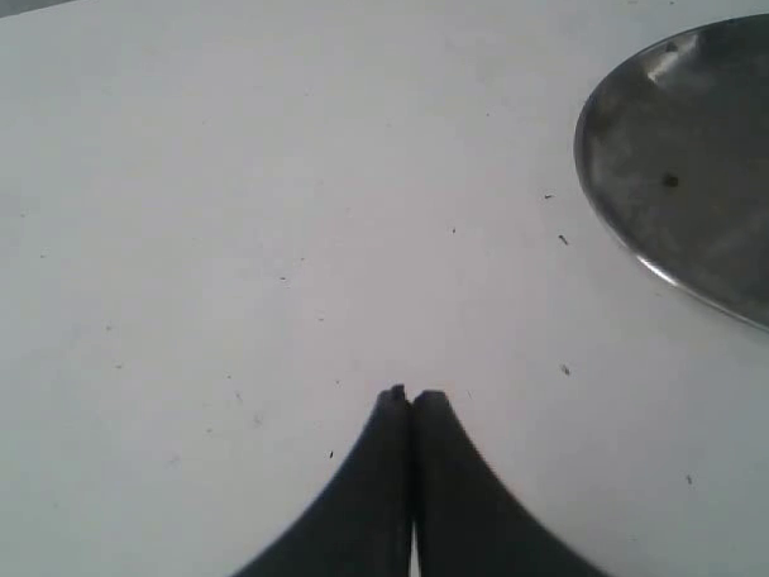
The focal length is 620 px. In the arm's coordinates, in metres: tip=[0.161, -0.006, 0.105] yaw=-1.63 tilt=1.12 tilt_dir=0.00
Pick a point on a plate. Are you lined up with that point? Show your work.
Plate: at (708, 147)
Going straight down, the gripper lands: below the image
Offset right in the image ~ 0.145 m
Offset up in the image ~ 0.208 m
Image right, in the arm's axes = (cos(yaw), sin(yaw)) = (cos(-1.63), sin(-1.63)) = (-0.059, -0.998)
Image up, in the arm's axes = (-sin(yaw), cos(yaw)) = (0.998, -0.059)
Move = offset right * image right + offset up * image up = 0.145 * (-0.059, -0.998) + 0.208 * (0.998, -0.059) = (0.199, -0.157) m
Target = tip + move = (0.161, -0.006) + (0.199, -0.157) = (0.360, -0.163) m
Length of the move = sqrt(0.199**2 + (-0.157)**2) = 0.253 m
Lined up (within 0.02 m)? 0.253 >= 0.02, so no
